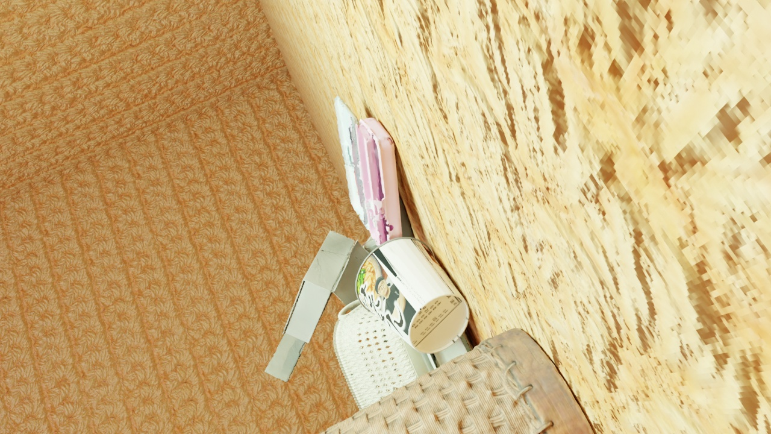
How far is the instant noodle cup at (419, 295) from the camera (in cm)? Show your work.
Endpoints: (371, 252), (458, 339)
Real size ≈ 16.1 cm
Size in pixels = √((458 − 371)² + (339 − 252)²) = 123 px
Focal length ≈ 550 px
Distance from the camera = focal length × real size ÷ size in pixels = 550 × 16.1 ÷ 123 = 72.0 cm
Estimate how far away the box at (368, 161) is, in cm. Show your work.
Endpoints: (338, 97), (379, 244)
Real size ≈ 21.3 cm
Size in pixels = √((379 − 338)² + (244 − 97)²) = 153 px
Distance from the camera = focal length × real size ÷ size in pixels = 550 × 21.3 ÷ 153 = 76.6 cm
